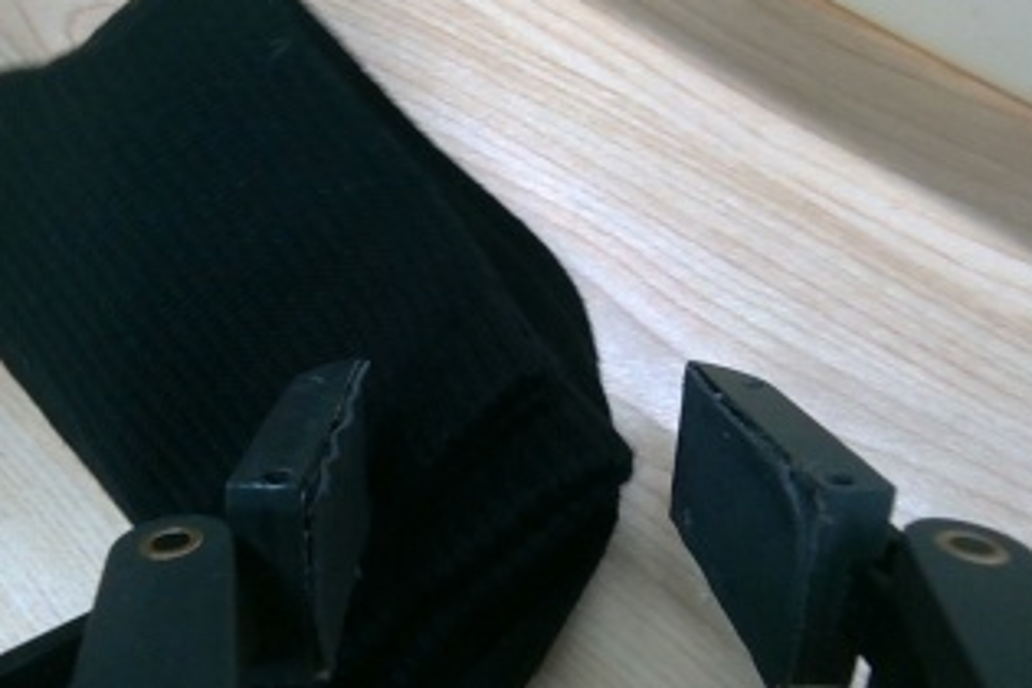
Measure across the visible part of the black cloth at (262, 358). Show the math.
Real size ≈ 8.7 cm
Edge pixels: (96, 473), (492, 200)
Size in the image = √((492 - 96)² + (473 - 200)²) = 481 px
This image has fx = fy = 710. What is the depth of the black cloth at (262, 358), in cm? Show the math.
Distance from the camera = focal length × real size / size in the image = 710 × 8.7 / 481 = 12.8 cm
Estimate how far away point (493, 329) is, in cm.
10.8
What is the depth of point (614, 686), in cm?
11.7
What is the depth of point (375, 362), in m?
0.113
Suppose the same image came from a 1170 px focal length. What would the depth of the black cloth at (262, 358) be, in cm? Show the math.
Distance from the camera = focal length × real size / size in the image = 1170 × 8.7 / 481 = 21.2 cm
